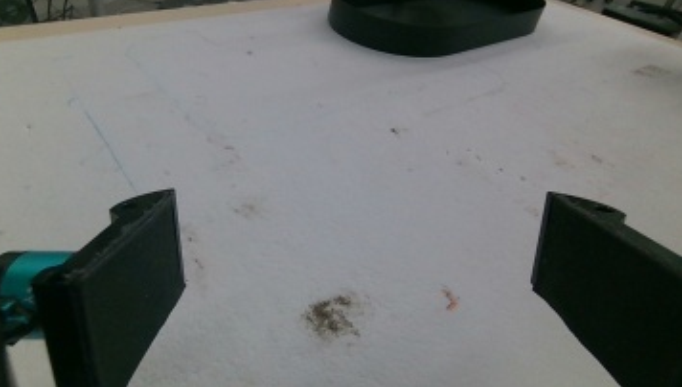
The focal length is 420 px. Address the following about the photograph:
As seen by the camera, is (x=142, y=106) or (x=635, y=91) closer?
(x=142, y=106)

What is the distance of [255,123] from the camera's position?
27.5 cm

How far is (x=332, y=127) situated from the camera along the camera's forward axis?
286 millimetres

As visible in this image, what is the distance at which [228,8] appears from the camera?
44.7 cm

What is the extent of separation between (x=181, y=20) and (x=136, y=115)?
0.626 ft

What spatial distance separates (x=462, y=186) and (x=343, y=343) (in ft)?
0.435

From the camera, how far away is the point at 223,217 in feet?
0.667

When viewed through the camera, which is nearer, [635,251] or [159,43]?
[635,251]

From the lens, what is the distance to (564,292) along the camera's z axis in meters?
0.090

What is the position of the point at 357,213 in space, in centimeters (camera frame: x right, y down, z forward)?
(0.8, 1.1, 22.3)

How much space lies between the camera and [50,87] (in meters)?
0.268

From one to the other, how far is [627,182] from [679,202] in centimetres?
3.1

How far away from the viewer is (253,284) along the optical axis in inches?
7.04

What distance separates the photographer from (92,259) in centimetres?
6.1

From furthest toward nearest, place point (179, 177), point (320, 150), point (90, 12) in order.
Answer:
point (90, 12), point (320, 150), point (179, 177)

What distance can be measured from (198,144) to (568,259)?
8.27 inches

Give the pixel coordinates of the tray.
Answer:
(437,18)

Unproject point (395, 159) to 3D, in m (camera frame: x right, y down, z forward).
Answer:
(0.034, -0.021, 0.268)
